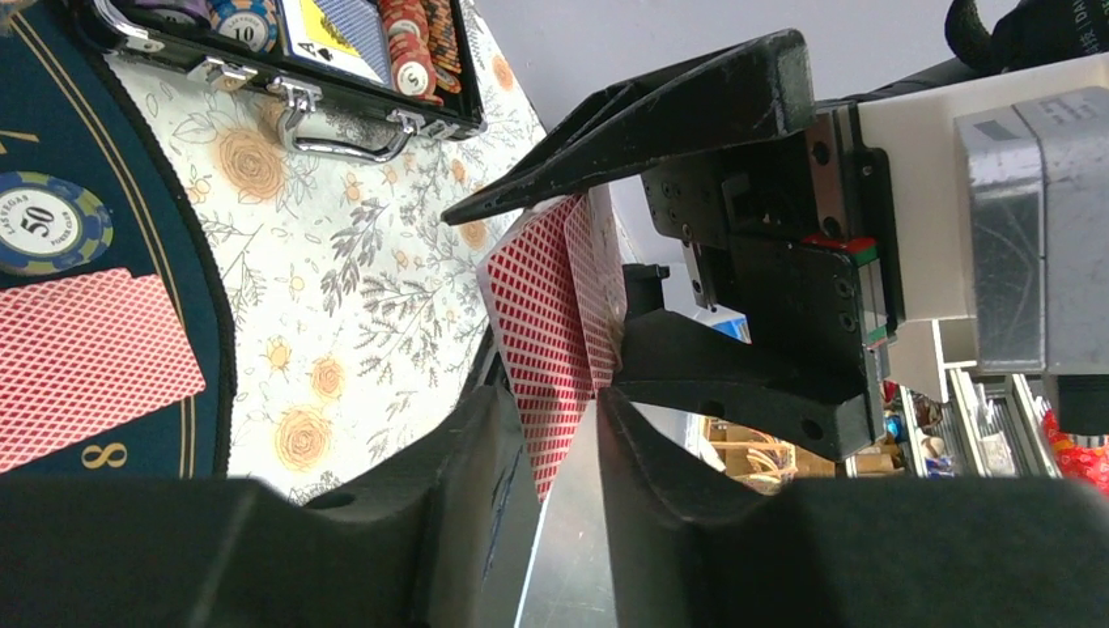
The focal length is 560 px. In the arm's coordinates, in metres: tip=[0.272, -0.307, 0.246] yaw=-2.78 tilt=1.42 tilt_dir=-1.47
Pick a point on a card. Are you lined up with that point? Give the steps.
Card: at (543, 326)
Going straight down, the gripper lands at: (540, 392)
Offset right in the image ≈ -0.003 m
Offset up in the image ≈ 0.017 m
Image right, in the arm's axes = (cos(yaw), sin(yaw)) = (cos(-2.78), sin(-2.78)) = (-0.935, -0.354)
Image up, in the arm's axes = (-sin(yaw), cos(yaw)) = (0.354, -0.935)
Move = offset right · image right + offset up · image up = -0.003 · (-0.935, -0.354) + 0.017 · (0.354, -0.935) = (0.009, -0.015) m
Target = tip + move = (0.272, -0.307) + (0.009, -0.015) = (0.281, -0.322) m
Distance to move = √(0.009² + (-0.015)²) = 0.017 m
Lined up (within 0.02 m)? 0.017 < 0.02, so yes
